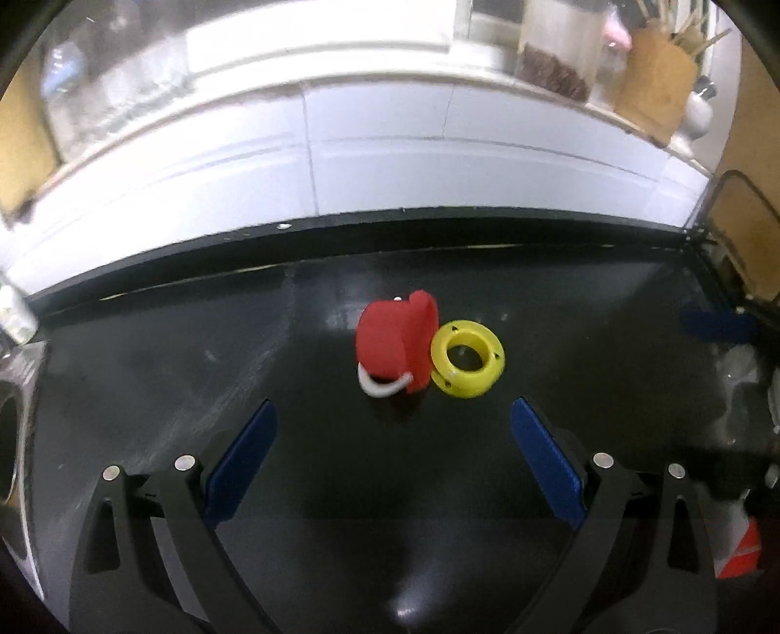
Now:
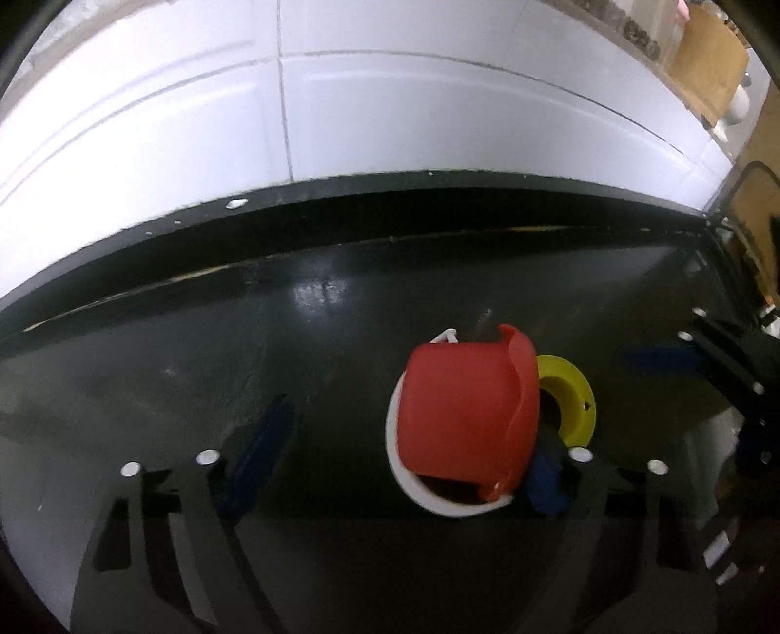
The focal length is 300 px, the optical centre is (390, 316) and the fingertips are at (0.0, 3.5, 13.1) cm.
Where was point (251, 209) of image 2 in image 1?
[291, 230]
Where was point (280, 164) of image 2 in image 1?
[309, 205]
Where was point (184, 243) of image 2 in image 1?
[248, 248]
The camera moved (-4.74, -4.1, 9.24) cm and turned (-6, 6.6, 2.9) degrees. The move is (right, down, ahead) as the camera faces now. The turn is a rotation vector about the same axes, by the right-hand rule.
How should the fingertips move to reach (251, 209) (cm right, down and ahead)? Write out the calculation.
Match in image 1: (291, 230)
Lens distortion: too large to triangulate
Estimated depth ≈ 14.0 cm
Right of the camera ≈ -7.4 cm
Down from the camera ≈ -5.7 cm
Offset = (right, down, depth) − fingertips = (-7.4, -5.7, 14.0) − (0.0, 3.5, 13.1) = (-7.4, -9.2, 0.9) cm
Would the fingertips close on that exact spot? no
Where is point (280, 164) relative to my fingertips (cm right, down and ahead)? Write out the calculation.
Match in image 1: (309, 205)
Lens distortion: too large to triangulate
Estimated depth ≈ 13.7 cm
Right of the camera ≈ -5.9 cm
Down from the camera ≈ -8.1 cm
Offset = (right, down, depth) − fingertips = (-5.9, -8.1, 13.7) − (0.0, 3.5, 13.1) = (-5.9, -11.6, 0.6) cm
Would the fingertips close on that exact spot? no
